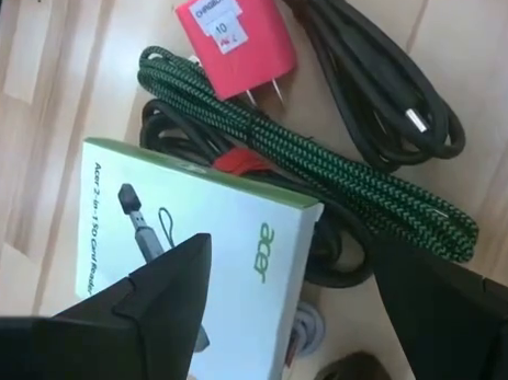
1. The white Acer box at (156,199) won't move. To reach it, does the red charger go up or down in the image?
down
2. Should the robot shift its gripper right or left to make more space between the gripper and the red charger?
right
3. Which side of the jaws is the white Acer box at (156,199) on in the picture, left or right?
left
